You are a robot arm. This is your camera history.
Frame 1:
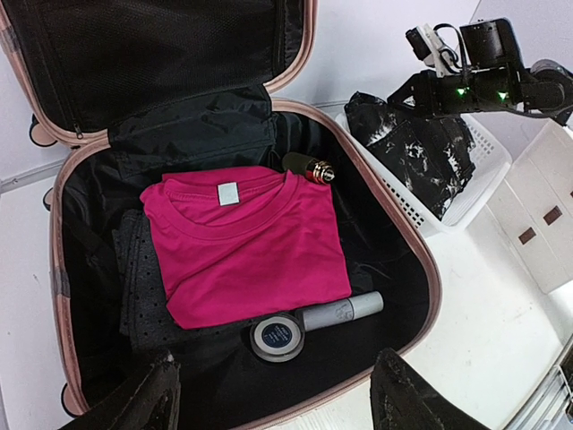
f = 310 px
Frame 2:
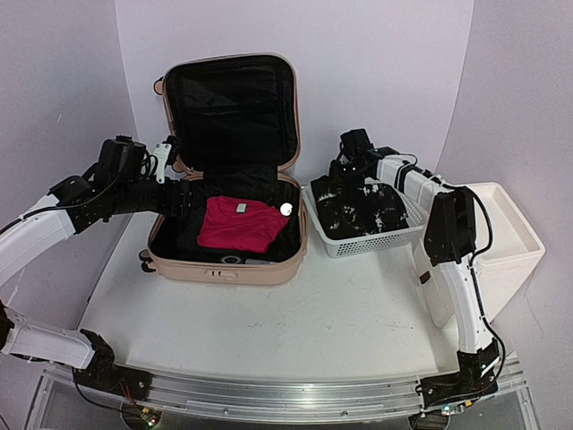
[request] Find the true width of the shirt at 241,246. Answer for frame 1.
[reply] 23.5 cm.
